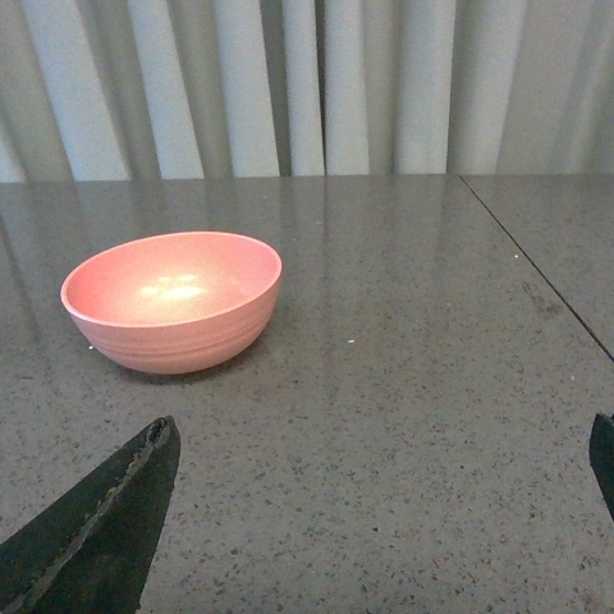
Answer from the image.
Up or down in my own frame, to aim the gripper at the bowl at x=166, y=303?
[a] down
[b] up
[a]
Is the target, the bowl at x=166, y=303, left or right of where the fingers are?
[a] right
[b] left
[b]
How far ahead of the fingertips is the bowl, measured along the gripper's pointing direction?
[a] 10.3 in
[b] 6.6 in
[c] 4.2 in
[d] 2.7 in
[a]
